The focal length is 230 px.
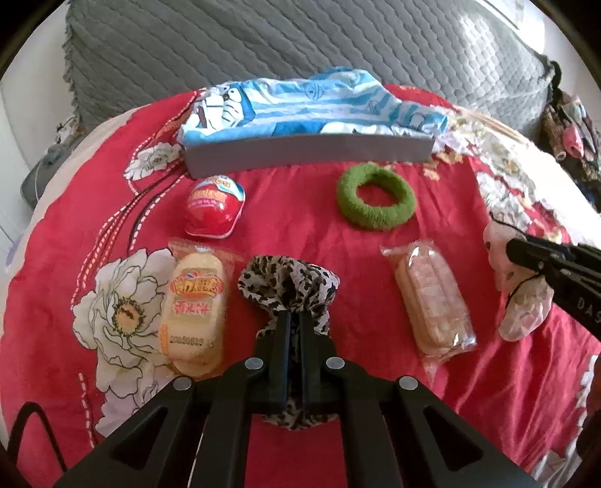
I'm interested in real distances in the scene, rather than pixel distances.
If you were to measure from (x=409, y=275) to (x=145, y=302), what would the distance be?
0.639ft

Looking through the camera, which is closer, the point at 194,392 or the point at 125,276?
the point at 194,392

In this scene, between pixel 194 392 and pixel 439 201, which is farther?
pixel 439 201

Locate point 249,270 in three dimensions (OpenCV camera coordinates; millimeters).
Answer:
(-30, 8, 143)

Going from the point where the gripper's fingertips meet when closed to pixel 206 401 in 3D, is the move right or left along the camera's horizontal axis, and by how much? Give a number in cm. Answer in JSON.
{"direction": "left", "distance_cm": 3.0}

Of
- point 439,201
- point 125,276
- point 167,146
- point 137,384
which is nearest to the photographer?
point 137,384

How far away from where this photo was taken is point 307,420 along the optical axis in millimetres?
95

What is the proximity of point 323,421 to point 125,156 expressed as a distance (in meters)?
0.391

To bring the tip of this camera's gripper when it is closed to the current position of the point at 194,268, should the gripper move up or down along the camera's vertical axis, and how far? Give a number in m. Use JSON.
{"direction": "up", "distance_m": 0.027}

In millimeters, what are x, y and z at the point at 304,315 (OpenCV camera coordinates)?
(4, 29, 113)

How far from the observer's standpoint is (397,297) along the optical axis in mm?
149

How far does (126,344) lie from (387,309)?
0.629 ft

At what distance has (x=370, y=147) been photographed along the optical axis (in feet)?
0.765

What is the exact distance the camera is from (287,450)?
9.8 centimetres

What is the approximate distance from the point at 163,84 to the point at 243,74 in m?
0.229

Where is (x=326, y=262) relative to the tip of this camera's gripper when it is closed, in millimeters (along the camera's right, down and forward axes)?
(22, -31, 39)

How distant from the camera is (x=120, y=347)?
12.8cm

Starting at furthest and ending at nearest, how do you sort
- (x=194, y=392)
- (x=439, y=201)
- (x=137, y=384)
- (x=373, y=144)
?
1. (x=373, y=144)
2. (x=439, y=201)
3. (x=137, y=384)
4. (x=194, y=392)

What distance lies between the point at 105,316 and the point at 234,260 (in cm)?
12.1

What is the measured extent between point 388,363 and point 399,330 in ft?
0.075

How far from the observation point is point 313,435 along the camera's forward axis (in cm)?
10.3

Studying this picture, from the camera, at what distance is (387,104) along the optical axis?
0.292 meters

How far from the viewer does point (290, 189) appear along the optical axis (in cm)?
21.7

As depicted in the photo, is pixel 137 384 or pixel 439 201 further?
pixel 439 201

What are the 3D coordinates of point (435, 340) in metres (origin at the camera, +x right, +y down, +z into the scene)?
(0.082, 0.049, 0.113)

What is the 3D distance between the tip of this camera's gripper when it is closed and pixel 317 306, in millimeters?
16

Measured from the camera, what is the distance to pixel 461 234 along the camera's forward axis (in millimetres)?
178
